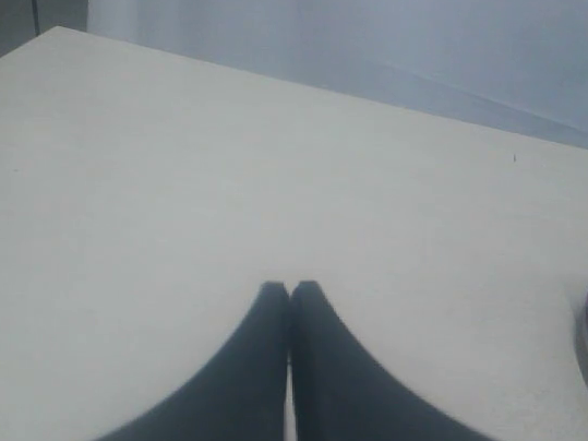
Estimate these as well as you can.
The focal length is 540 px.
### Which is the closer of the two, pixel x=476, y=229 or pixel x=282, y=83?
The nearer one is pixel x=476, y=229.

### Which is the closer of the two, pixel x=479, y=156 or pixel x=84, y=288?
The nearer one is pixel x=84, y=288.

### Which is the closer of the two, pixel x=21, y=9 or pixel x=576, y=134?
The nearer one is pixel x=576, y=134.

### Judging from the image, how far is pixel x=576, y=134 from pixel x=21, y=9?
Close to 269.4 centimetres.

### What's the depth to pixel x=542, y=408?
Roughly 33.6 centimetres from the viewpoint.

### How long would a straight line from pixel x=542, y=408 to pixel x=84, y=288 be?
About 29.2 centimetres, straight-line.

